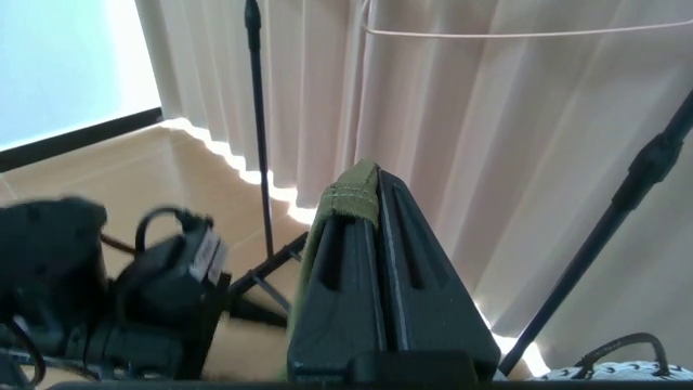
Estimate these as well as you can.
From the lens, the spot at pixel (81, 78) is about 5 ft away.
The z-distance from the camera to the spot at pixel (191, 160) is 5 ft.
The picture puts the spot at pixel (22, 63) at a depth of 5 ft.
